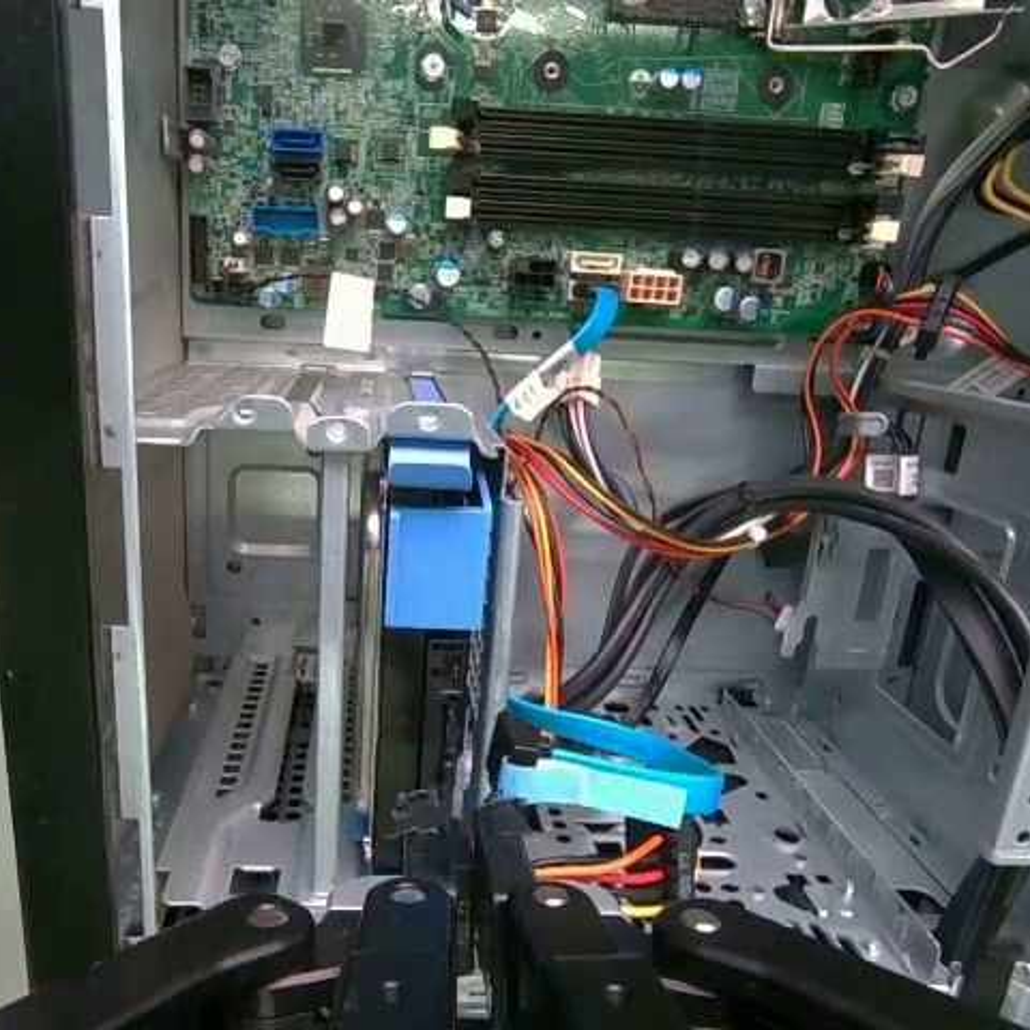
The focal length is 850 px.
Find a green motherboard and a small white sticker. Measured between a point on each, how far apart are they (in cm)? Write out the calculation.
Green motherboard: pixel (496, 159), depth ≈ 28.3 cm
Small white sticker: pixel (348, 290), depth ≈ 25.3 cm
Offset in the image plane ≈ 7.1 cm
Depth offset = 28.3 − 25.3 = 3.0 cm
Distance = √(offset in the image plane² + depth offset²) = √(7.1² + 3.0²) = 7.7 cm
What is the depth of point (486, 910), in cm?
12.2
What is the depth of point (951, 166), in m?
0.292
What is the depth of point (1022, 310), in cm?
31.6
